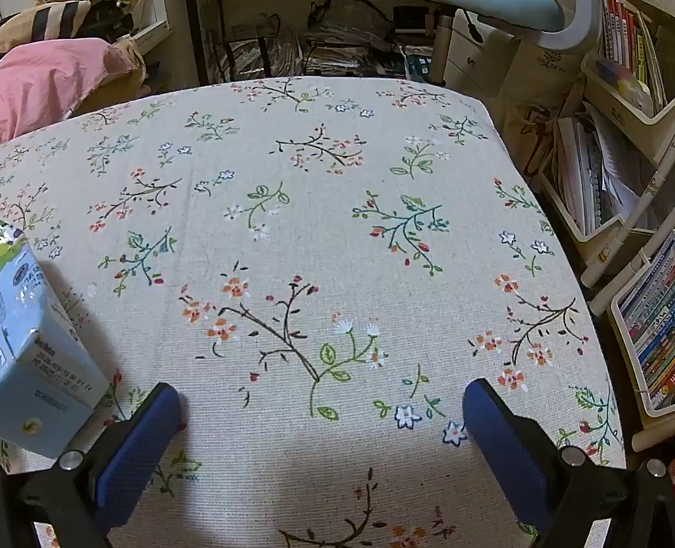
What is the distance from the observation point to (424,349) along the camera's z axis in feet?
0.396

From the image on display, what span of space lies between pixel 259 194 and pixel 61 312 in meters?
0.109

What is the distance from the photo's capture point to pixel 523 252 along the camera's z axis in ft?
0.492

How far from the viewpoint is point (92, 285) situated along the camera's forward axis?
13.2 centimetres

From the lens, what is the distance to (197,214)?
0.159 m

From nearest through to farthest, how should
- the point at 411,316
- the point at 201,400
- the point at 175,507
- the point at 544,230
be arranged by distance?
the point at 175,507
the point at 201,400
the point at 411,316
the point at 544,230

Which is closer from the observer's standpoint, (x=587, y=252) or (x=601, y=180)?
(x=601, y=180)

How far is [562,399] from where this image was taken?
10.6 cm

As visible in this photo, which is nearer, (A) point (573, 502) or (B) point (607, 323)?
(A) point (573, 502)

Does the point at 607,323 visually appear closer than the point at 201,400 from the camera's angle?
No

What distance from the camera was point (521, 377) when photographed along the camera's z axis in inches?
4.45

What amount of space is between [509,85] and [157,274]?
83.0cm

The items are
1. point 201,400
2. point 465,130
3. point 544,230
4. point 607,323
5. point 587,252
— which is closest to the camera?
point 201,400

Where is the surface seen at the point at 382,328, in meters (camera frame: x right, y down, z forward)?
(0.017, 0.020, 0.126)

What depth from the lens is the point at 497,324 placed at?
127mm

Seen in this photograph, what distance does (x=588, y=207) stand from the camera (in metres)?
0.605

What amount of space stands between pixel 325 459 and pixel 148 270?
109mm

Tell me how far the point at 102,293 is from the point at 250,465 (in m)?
0.101

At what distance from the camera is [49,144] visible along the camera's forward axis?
212 mm

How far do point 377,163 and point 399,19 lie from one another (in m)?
1.462

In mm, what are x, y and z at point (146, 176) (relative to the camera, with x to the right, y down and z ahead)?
(-114, -61, 179)

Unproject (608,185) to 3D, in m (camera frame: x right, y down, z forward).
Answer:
(0.568, -0.192, 0.541)

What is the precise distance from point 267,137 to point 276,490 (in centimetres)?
19.0
